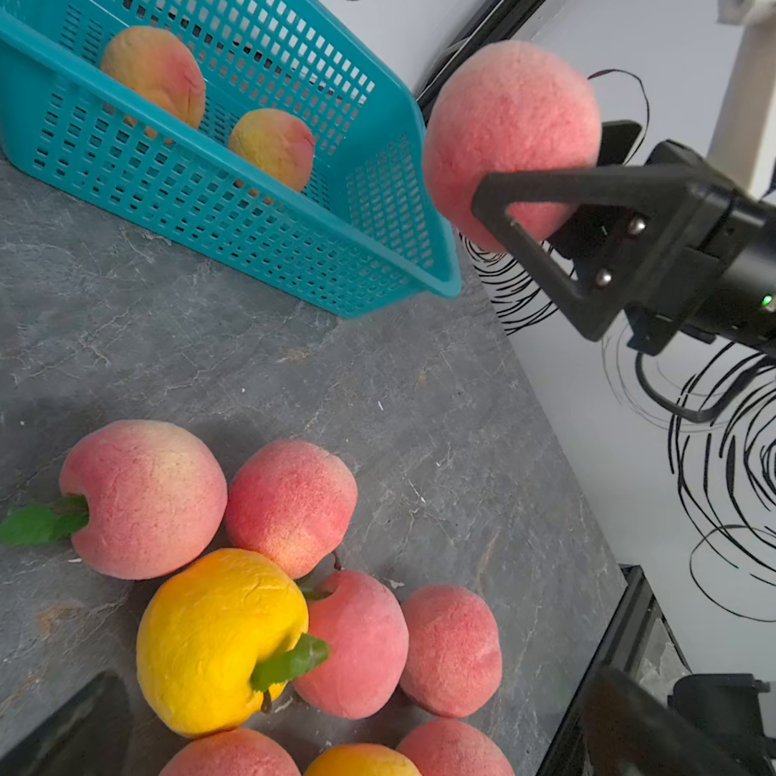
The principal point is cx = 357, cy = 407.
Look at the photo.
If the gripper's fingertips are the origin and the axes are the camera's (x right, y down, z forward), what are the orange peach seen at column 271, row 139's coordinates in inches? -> -2.7, -10.2, 11.3
